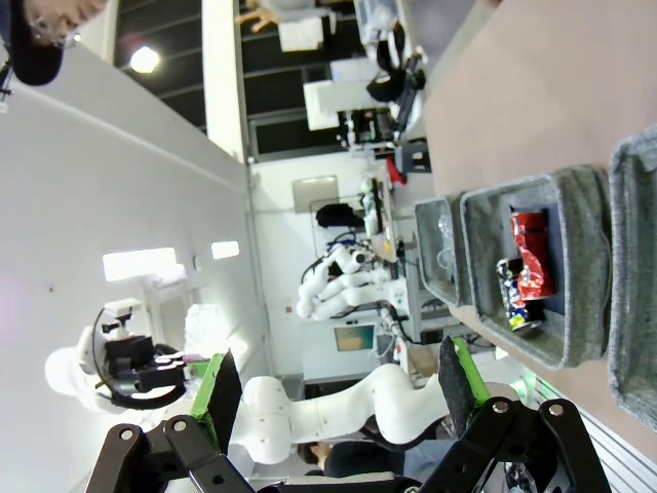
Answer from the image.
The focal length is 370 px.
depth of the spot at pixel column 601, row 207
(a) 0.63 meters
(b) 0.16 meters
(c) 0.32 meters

c

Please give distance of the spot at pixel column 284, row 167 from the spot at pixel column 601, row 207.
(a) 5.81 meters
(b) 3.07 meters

a

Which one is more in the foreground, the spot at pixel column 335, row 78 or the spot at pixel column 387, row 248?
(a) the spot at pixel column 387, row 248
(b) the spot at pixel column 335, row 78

a

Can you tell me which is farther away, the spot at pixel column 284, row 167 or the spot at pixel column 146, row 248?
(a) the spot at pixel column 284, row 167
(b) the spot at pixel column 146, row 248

a

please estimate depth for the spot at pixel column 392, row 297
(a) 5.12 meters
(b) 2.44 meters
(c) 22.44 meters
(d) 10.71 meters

b

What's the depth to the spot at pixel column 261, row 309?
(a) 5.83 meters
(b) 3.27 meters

a

